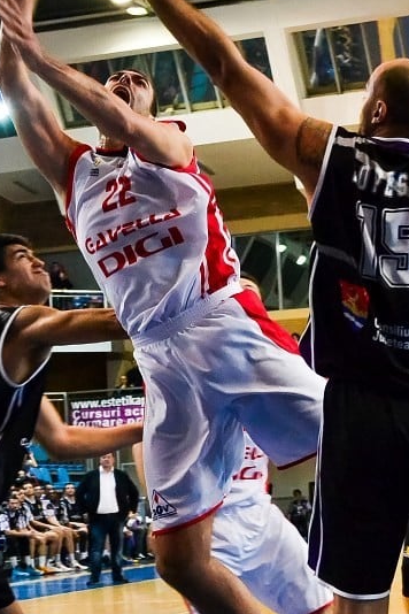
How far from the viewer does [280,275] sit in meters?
30.8

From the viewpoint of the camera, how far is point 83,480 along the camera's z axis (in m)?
17.4

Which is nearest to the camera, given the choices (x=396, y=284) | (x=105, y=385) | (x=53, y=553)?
(x=396, y=284)

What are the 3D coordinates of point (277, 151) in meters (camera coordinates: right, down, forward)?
(0.22, -0.47, 3.53)

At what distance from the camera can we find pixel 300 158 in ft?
11.4

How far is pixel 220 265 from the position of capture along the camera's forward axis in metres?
4.31

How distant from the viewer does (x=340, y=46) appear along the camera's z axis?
26.7m

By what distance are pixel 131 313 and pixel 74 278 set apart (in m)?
29.0

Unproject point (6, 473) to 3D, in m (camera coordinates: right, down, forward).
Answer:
(-0.74, 0.62, 4.37)

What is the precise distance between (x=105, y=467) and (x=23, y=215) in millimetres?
16954

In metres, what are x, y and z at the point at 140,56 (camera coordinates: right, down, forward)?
(-1.51, -5.92, 28.10)

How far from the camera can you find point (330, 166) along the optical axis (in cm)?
344

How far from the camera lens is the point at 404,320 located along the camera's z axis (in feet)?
11.0

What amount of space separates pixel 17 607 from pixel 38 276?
1337mm

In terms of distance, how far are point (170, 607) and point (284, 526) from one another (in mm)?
7606

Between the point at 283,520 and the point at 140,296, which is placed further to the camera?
the point at 283,520

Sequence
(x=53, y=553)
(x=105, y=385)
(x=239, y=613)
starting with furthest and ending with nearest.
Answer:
(x=105, y=385) → (x=53, y=553) → (x=239, y=613)

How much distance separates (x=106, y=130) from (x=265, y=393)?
107 cm

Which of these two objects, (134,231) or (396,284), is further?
(134,231)

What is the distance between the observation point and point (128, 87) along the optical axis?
451 centimetres

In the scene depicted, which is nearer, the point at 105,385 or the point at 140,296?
the point at 140,296

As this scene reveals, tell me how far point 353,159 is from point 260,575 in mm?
2529

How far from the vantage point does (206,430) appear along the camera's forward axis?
414 centimetres
